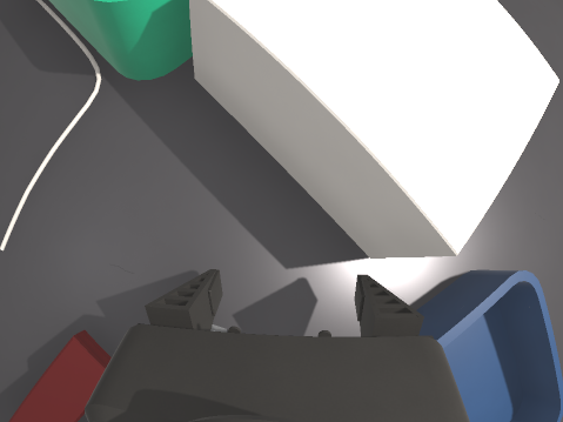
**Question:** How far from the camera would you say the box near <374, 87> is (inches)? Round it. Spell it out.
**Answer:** five inches

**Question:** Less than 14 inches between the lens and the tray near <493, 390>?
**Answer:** yes

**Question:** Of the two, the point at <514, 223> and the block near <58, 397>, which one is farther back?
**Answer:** the point at <514, 223>

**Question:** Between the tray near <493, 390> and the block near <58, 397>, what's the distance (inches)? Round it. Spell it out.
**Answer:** twelve inches

